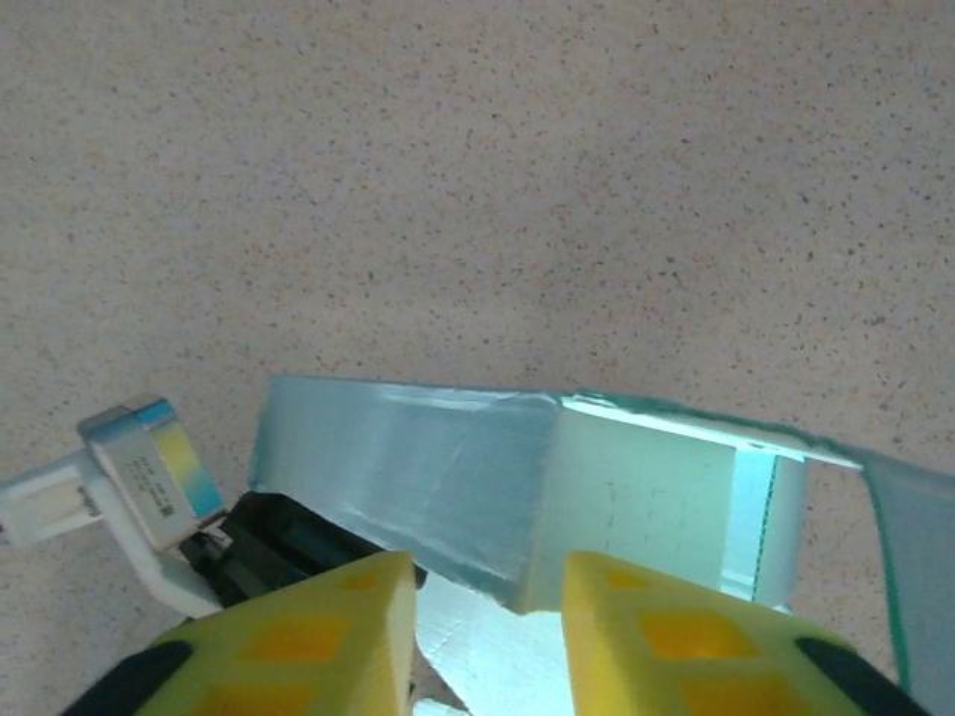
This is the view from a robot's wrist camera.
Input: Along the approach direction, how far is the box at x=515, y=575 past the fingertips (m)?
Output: 0.006 metres.
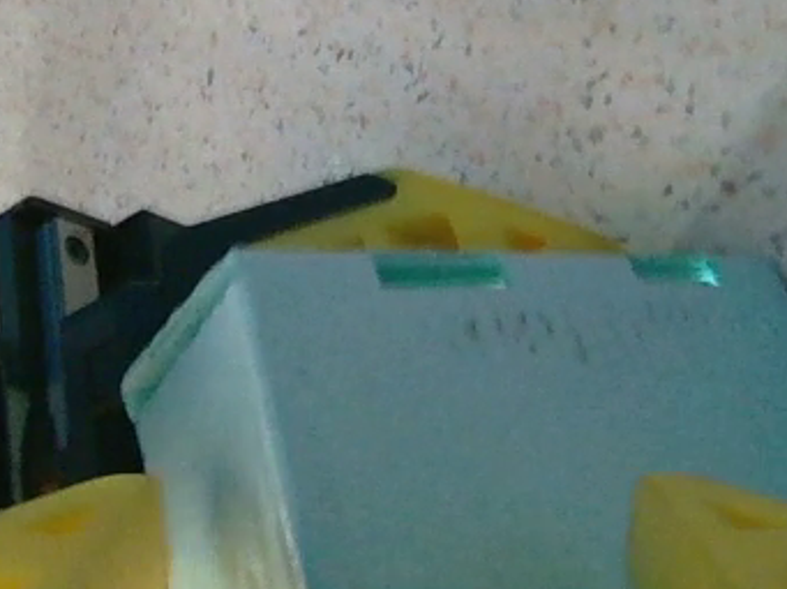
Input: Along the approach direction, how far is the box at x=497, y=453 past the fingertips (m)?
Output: 0.009 metres.
